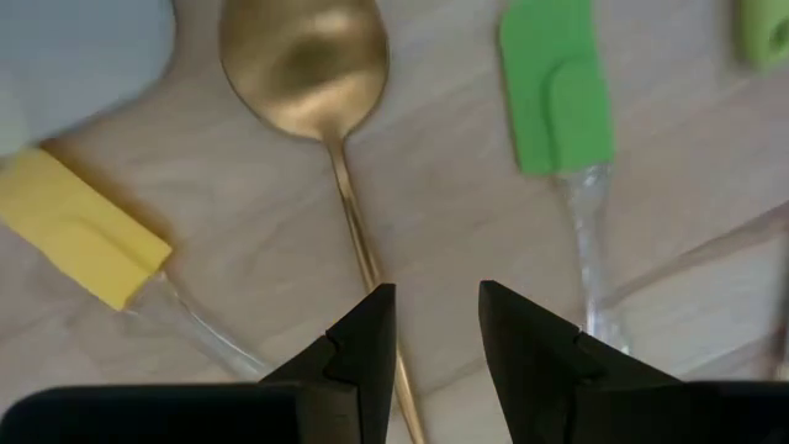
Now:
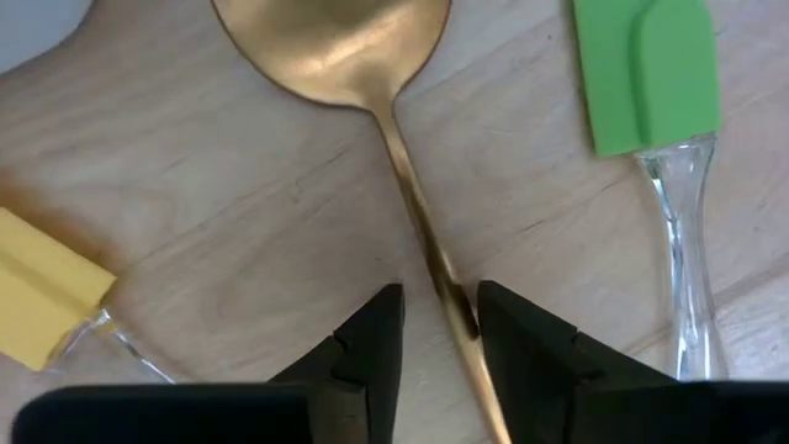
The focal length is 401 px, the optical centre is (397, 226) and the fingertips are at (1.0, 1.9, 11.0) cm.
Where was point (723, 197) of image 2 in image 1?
[621, 212]
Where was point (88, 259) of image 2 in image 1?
[155, 235]
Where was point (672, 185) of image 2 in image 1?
[582, 201]
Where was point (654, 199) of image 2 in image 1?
[569, 210]
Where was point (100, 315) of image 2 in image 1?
[161, 275]
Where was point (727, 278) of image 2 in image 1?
[628, 274]
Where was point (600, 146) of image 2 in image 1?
[525, 168]
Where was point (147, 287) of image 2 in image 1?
[193, 257]
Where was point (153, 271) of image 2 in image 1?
[197, 246]
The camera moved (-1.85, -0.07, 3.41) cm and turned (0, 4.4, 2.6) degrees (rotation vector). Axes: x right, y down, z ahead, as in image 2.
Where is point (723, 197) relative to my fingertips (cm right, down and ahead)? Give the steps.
In image 1: (621, 212)
Lens distortion: small
With the camera's turn undone = (621, 212) rotated by (0, -4.4, -2.6) degrees = (581, 203)
Parallax in x = 581 − 723 = -142 px
Pixels from centre = 581 − 397 = 184 px
Depth = (focal length × move right − pixels from centre × move ahead) / parallax = (401 × (-1.85) − 184 × 3.41) / (-142) = (-741.85 − 627.44) / (-142) = -1369.29 / (-142) = 9.6 cm
Right of the camera ≈ 8.0 cm
Down from the camera ≈ -0.7 cm
From the fingertips = (right, down, depth) − fingertips = (8.0, -0.7, 9.6) − (1.0, 1.9, 11.0) = (7.0, -2.6, -1.4) cm
Between the fingers? no
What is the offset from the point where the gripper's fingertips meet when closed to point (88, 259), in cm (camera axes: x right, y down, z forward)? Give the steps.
In image 1: (155, 235)
Lens distortion: small
With the camera's turn undone = (155, 235) rotated by (0, -4.4, -2.6) degrees = (112, 248)
Parallax in x = 112 − 88 = 24 px
Pixels from centre = 112 − 397 = -285 px
Depth = (focal length × move right − pixels from centre × move ahead) / parallax = (401 × (-1.85) − (-285) × 3.41) / 24 = (-741.85 − (-971.85)) / 24 = 230 / 24 = 9.6 cm
Right of the camera = (x − centre x) × depth / focal length = (88 − 397) × 9.6 / 401 = -7.4 cm
Down from the camera = (y − centre y) × depth / focal length = (259 − 226) × 9.6 / 401 = 0.8 cm
From the fingertips = (right, down, depth) − fingertips = (-7.4, 0.8, 9.6) − (1.0, 1.9, 11.0) = (-8.4, -1.1, -1.4) cm
Between the fingers? no
